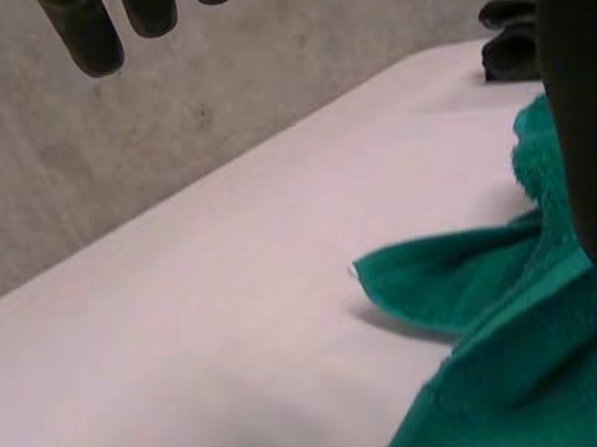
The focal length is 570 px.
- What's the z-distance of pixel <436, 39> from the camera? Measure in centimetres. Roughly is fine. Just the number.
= 101
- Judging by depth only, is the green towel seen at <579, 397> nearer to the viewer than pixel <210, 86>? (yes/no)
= yes
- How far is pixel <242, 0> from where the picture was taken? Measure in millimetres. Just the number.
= 754
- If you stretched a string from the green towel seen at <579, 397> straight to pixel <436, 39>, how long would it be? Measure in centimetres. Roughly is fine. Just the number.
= 90
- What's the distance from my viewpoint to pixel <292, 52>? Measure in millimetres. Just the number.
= 815
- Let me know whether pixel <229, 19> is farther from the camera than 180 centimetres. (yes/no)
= no
